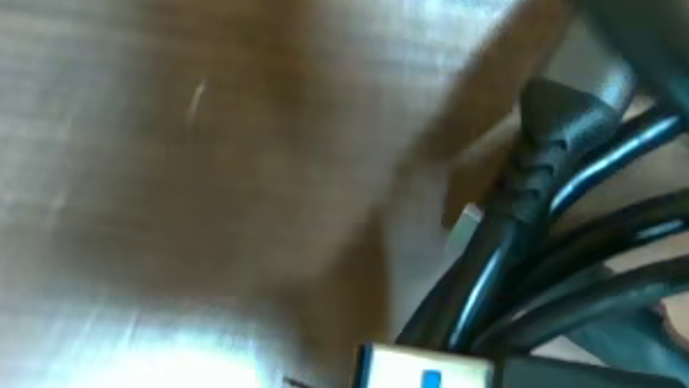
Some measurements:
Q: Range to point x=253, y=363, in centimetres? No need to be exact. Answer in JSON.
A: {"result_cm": 11}
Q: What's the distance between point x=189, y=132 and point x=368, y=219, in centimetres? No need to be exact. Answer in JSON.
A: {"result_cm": 3}
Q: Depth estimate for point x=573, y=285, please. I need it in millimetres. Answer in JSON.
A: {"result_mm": 93}
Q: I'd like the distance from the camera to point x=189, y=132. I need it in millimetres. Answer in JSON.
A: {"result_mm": 100}
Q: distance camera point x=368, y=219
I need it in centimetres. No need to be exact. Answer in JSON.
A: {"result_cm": 11}
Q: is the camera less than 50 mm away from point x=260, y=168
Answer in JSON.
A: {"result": false}
